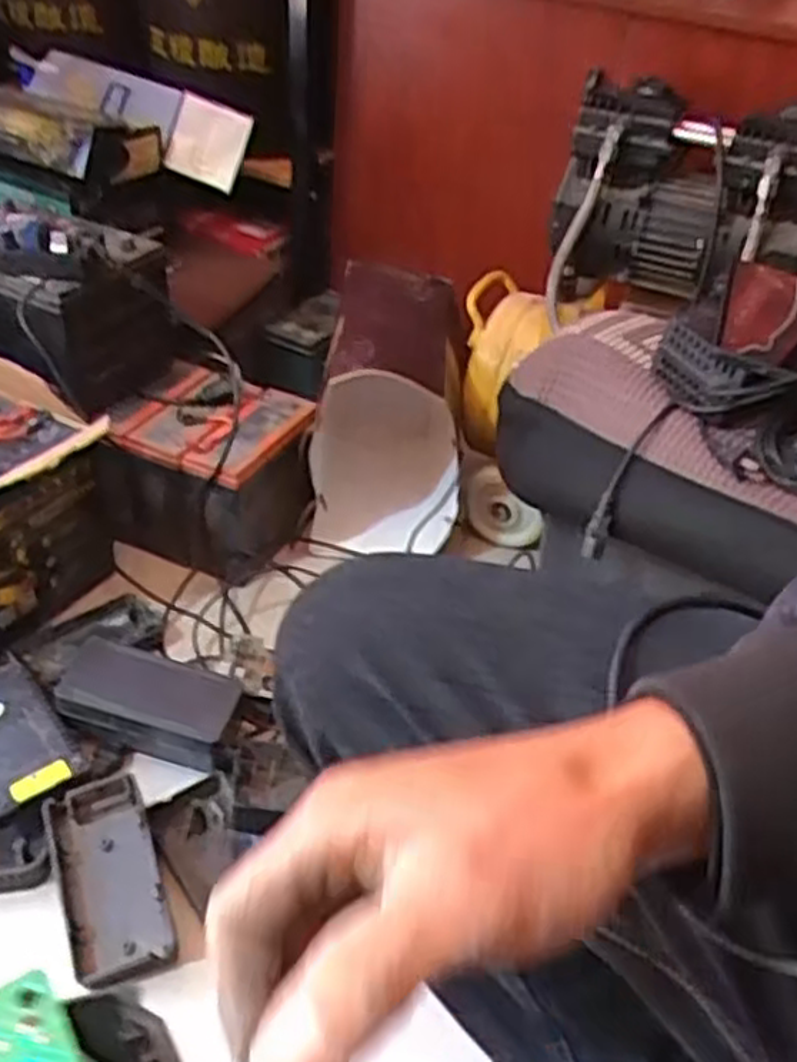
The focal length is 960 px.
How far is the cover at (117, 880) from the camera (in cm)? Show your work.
Edge pixels: (83, 784), (131, 978)
True size ~ 17.3 cm
Size in the image = sqrt((131 - 83)**2 + (978 - 784)**2) = 200 px
Distance = focal length * true size / size in the image = 960 * 17.3 / 200 = 83.0 cm
